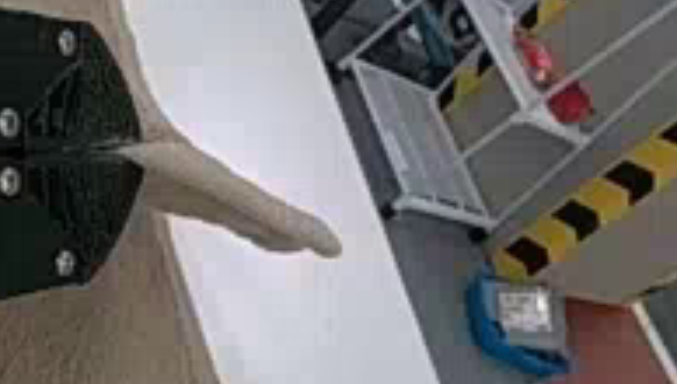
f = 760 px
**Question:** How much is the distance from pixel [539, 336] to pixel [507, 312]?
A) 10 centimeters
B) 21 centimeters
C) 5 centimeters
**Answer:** A

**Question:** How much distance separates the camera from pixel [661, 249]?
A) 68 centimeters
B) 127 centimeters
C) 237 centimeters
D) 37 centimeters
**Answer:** C

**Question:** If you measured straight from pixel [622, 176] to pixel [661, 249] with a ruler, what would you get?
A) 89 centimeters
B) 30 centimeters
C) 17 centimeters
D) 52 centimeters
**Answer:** D

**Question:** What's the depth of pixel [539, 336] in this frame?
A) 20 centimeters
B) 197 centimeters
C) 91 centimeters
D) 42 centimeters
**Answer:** B

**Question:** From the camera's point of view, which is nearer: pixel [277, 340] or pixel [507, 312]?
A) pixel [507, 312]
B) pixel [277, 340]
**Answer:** B

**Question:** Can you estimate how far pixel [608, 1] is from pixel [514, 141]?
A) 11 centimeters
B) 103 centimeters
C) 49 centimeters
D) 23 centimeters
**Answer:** C

